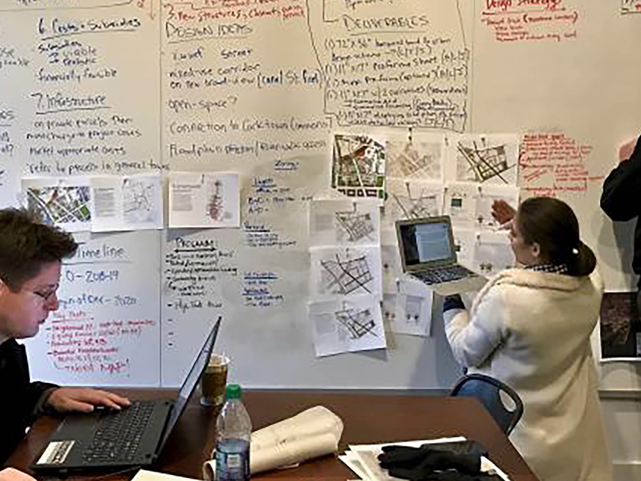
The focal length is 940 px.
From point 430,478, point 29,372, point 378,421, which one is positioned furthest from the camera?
point 29,372

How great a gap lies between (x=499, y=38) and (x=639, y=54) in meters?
0.49

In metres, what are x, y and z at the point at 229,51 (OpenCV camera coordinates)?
(-0.32, -0.66, 3.26)

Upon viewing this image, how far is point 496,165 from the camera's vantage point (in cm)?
333

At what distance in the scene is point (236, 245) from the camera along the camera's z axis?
3.34m

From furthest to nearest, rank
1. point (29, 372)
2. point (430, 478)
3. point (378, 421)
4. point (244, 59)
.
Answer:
point (244, 59) > point (29, 372) > point (378, 421) > point (430, 478)

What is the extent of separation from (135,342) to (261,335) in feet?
1.50

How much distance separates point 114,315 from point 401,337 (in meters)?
1.04

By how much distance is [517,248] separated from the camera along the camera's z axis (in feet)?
9.48

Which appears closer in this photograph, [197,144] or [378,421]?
[378,421]

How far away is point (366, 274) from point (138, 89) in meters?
1.03

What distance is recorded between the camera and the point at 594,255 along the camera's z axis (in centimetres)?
303

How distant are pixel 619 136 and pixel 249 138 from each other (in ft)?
4.28

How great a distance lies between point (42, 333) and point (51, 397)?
1.21 metres

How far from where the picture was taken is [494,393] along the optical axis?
250 cm

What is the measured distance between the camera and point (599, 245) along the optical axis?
3.40m

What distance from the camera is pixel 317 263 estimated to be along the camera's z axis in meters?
3.35

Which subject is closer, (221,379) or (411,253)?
(221,379)

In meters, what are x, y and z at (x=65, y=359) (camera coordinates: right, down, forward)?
(-0.93, 0.43, 3.39)

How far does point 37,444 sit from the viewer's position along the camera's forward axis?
78.6 inches

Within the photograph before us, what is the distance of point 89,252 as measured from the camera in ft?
10.9

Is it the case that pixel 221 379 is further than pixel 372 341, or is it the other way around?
pixel 372 341

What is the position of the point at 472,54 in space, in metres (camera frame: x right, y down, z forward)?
(0.53, -0.65, 3.28)
